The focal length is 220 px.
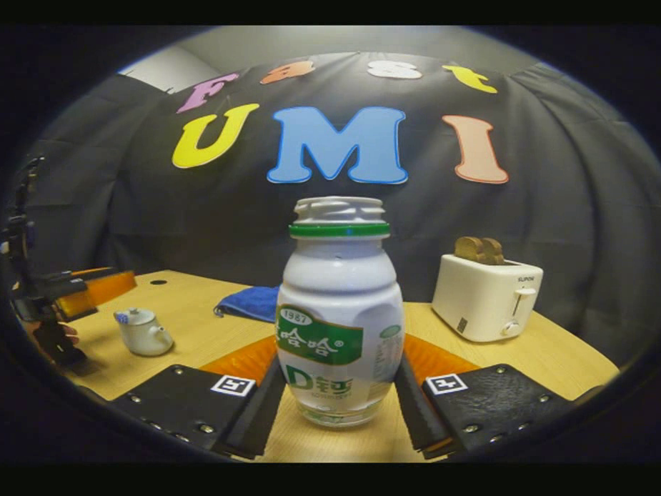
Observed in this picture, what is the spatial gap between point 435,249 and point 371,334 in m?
0.47

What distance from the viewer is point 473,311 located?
280mm

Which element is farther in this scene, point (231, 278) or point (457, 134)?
point (231, 278)

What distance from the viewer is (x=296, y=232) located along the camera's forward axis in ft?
0.28

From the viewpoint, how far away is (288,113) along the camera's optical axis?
0.50 m

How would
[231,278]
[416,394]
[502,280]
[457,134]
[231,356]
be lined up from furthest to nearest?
[231,278] > [457,134] > [502,280] > [231,356] > [416,394]

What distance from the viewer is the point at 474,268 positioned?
0.30 meters

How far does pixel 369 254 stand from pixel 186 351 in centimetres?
30.8

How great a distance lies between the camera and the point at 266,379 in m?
0.08

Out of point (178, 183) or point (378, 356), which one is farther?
point (178, 183)

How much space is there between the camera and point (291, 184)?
52.6 centimetres

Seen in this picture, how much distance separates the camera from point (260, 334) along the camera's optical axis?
318mm

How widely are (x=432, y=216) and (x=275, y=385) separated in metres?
0.51

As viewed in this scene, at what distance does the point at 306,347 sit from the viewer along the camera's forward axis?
7.9cm

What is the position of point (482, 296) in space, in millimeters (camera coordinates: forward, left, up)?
(267, -242, -81)

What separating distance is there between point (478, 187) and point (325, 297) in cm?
57.5

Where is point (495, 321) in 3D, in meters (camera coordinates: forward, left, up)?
(0.247, -0.273, -0.130)
